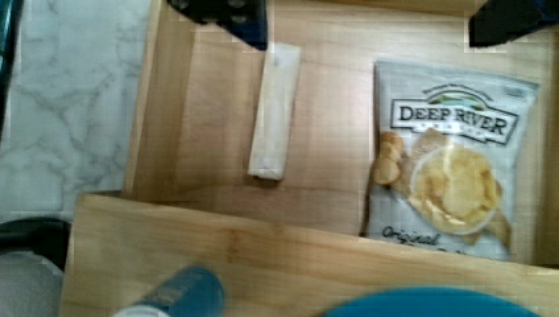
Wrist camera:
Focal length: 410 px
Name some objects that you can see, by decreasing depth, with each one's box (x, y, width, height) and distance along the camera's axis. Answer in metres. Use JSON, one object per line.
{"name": "black plastic object", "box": [0, 0, 24, 137], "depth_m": 0.437}
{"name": "black plastic object", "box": [0, 218, 71, 53], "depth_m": 0.403}
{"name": "white rectangular stick", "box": [248, 44, 53, 136], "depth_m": 0.354}
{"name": "chip bag", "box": [368, 61, 170, 199], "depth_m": 0.332}
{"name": "wooden drawer box", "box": [63, 0, 496, 316], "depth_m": 0.274}
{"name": "blue can", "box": [115, 267, 109, 50], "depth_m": 0.238}

